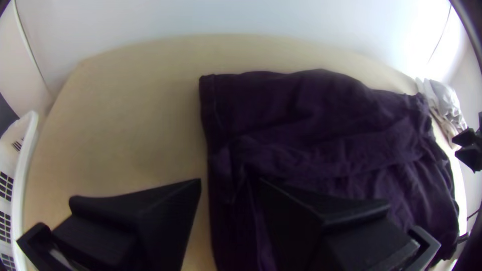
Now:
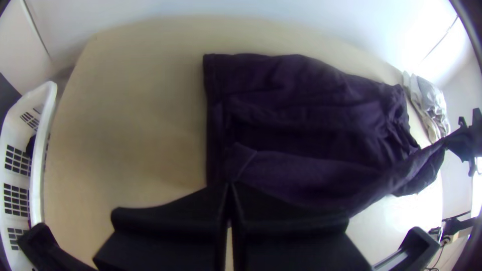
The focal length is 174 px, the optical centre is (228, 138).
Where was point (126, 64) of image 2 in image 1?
[109, 95]
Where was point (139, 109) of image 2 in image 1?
[119, 154]
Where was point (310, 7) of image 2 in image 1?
[316, 18]
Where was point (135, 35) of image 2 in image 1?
[122, 60]
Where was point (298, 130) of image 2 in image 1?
[339, 171]
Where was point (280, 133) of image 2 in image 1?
[317, 180]
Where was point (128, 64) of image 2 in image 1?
[111, 95]
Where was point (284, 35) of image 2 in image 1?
[297, 50]
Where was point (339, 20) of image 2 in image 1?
[347, 30]
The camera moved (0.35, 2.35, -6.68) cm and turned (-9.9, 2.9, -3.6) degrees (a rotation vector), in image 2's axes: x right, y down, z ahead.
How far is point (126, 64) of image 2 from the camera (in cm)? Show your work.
Match in image 1: (109, 95)
Lens distortion: too large to triangulate
Depth: about 23.9 cm
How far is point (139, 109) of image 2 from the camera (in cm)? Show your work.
Match in image 1: (119, 154)
Lens distortion: too large to triangulate
Depth: about 21.4 cm
